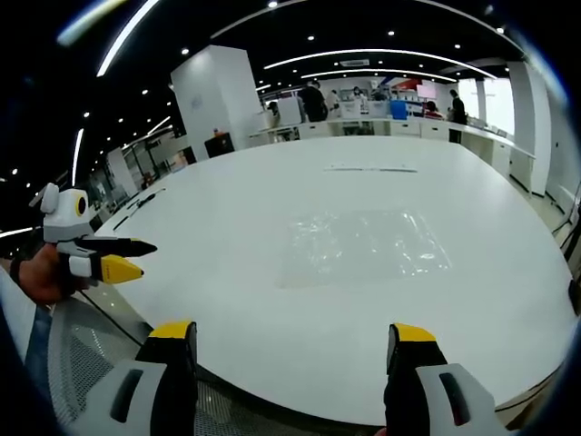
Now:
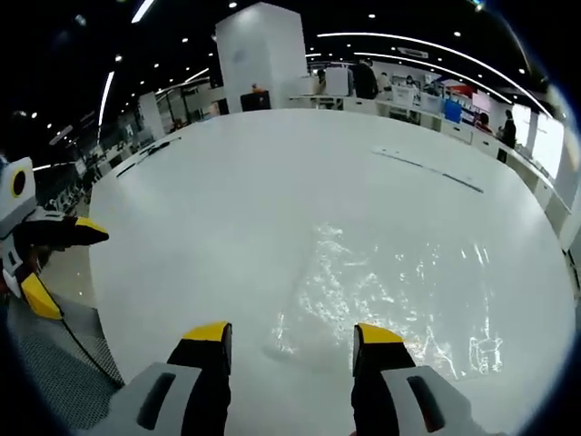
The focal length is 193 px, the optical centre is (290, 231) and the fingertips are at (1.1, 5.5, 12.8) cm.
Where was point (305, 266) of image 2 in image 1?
[287, 254]
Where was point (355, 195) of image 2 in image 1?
[314, 200]
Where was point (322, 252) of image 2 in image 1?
[298, 237]
